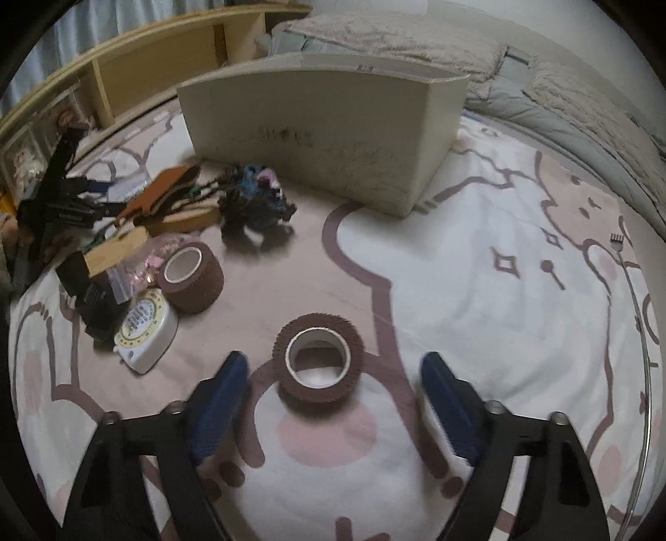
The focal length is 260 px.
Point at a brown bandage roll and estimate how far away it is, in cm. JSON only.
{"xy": [313, 329], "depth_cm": 12.5}
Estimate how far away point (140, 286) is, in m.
0.13
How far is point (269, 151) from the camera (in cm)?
22.3
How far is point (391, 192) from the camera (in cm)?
19.3
